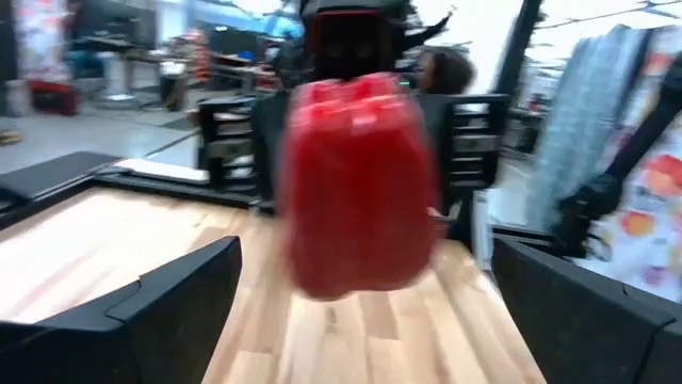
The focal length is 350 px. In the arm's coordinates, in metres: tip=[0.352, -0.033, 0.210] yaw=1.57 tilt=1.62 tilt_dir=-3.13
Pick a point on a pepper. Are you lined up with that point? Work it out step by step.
Pepper: pixel (362, 182)
Spot straight below the gripper: (375, 254)
Gap right in the image: about -0.008 m
Gap up in the image: about 0.003 m
Image right, in the arm's axes = (cos(yaw), sin(yaw)) = (cos(1.57), sin(1.57)) = (0.001, 1.000)
Image up, in the arm's axes = (-sin(yaw), cos(yaw)) = (-1.000, 0.001)
Move = gap right * image right + gap up * image up = -0.008 * (0.001, 1.000) + 0.003 * (-1.000, 0.001) = (-0.003, -0.008) m
Target = tip + move = (0.352, -0.033) + (-0.003, -0.008) = (0.349, -0.041) m
Distance to move = sqrt((-0.003)^2 + (-0.008)^2) = 0.009 m
Lined up (within 0.02 m)? 0.009 < 0.02, so yes
